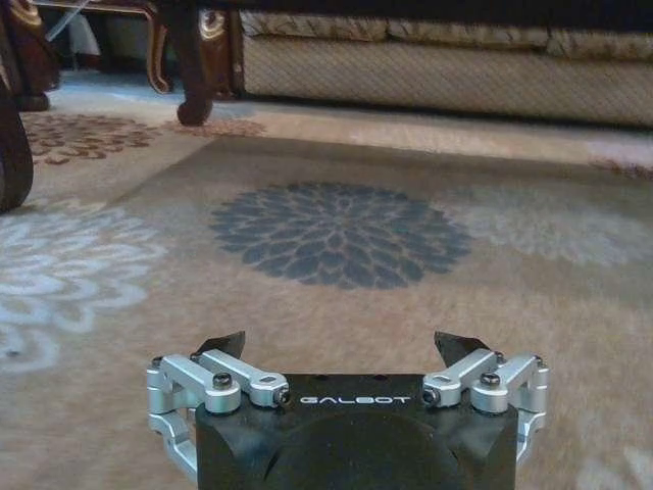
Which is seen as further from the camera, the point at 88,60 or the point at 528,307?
the point at 88,60

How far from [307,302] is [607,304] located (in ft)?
1.081

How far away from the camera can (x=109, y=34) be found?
2378mm

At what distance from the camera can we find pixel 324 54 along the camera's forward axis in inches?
59.17

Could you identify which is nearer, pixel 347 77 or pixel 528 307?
pixel 528 307

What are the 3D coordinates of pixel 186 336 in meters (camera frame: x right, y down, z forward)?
(-0.120, 0.078, 0.353)

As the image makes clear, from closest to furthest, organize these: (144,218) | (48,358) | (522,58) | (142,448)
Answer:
(142,448) → (48,358) → (144,218) → (522,58)

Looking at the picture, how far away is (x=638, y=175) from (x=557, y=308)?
76.5cm

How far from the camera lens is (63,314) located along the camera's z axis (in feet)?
1.211

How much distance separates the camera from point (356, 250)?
0.519 metres

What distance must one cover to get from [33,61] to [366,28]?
1079 mm

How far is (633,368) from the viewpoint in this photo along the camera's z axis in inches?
13.69

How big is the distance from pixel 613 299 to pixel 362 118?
115.4 centimetres

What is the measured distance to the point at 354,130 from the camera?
124.7 centimetres

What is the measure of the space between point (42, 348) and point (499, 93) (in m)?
1.611

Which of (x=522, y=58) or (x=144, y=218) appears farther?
(x=522, y=58)

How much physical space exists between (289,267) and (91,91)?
1.653 meters

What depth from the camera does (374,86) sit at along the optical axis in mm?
1537

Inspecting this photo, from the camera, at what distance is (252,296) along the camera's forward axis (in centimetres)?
41.5

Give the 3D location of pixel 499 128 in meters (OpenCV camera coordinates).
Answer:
(0.652, -0.439, 1.454)

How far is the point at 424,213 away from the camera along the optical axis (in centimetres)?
64.7

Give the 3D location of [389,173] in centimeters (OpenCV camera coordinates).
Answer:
(14.3, -15.8, 84.3)

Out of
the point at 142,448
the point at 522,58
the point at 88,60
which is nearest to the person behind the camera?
the point at 142,448
